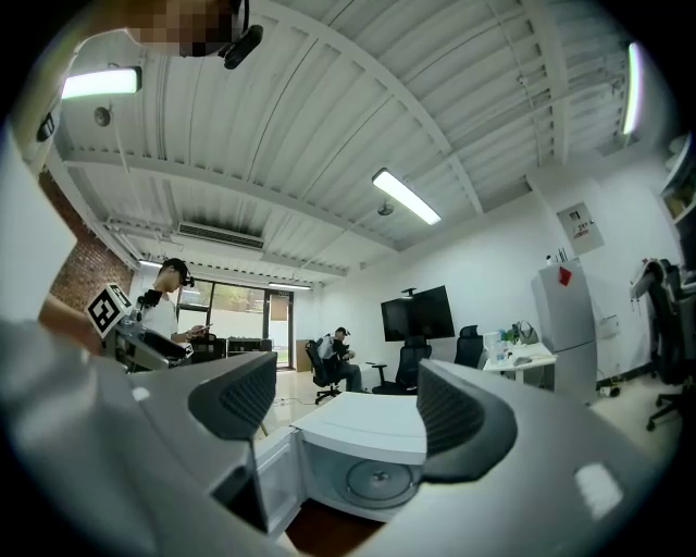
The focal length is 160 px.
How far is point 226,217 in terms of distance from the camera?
8.456 feet

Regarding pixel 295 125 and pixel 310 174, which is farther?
pixel 310 174

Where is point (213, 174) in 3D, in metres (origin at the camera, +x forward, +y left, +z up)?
(1.740, 1.896, 1.321)

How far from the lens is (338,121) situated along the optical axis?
4.745 feet

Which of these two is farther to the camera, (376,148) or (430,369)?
(376,148)

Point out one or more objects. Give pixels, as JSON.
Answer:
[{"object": "glass turntable", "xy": [375, 480]}]

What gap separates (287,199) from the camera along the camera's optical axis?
7.738 ft

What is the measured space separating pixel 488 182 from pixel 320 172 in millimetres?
2669

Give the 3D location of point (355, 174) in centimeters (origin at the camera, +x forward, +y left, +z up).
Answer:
(211.5, -9.2, 131.1)

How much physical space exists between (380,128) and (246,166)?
1774mm

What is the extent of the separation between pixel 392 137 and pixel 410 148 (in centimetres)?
29.0

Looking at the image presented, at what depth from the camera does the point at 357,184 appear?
2.266m

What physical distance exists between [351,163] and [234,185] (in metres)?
1.661

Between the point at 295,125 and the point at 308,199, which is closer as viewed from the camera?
the point at 295,125

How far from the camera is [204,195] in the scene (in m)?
2.057

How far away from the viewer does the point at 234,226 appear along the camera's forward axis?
2.844 metres

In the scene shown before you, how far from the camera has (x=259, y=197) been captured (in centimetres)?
208.7

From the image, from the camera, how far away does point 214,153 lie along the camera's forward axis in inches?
59.70
